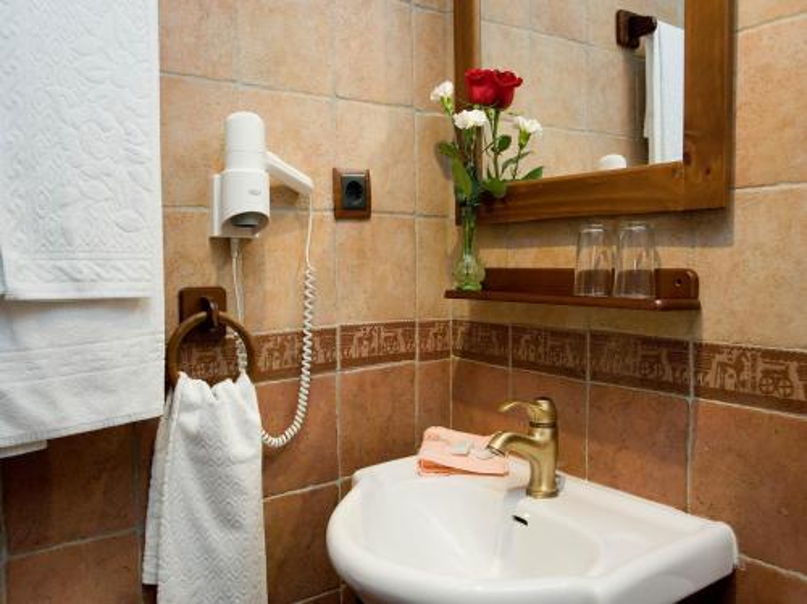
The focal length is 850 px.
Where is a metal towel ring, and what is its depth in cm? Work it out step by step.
Position in the image: (197, 322)
Edge pixels: (168, 346), (247, 333)
Size in the image = √((247 − 168)² + (346 − 333)²) = 80 px
Physical size ≈ 12.5 cm
Depth = focal length × physical size / size in the image = 850 × 12.5 / 80 = 132.8 cm
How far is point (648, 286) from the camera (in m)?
1.296
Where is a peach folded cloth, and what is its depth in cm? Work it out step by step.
Position in the image: (457, 454)
Edge pixels: (420, 448), (505, 462)
Size in the image = √((505 − 420)² + (462 − 448)²) = 86 px
Physical size ≈ 15.2 cm
Depth = focal length × physical size / size in the image = 850 × 15.2 / 86 = 150.2 cm
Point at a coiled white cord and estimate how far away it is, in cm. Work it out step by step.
Position in the image: (304, 348)
Edge pixels: (288, 441), (310, 196)
Size in the image = √((310 − 288)² + (441 − 196)²) = 246 px
Physical size ≈ 43.0 cm
Depth = focal length × physical size / size in the image = 850 × 43.0 / 246 = 148.6 cm
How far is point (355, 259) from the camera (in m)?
1.553
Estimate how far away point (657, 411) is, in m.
1.309
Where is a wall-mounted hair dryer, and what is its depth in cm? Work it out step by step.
Position in the image: (247, 180)
Edge pixels: (238, 238), (259, 117)
Size in the image = √((259 − 238)² + (238 − 117)²) = 123 px
Physical size ≈ 19.5 cm
Depth = focal length × physical size / size in the image = 850 × 19.5 / 123 = 134.8 cm
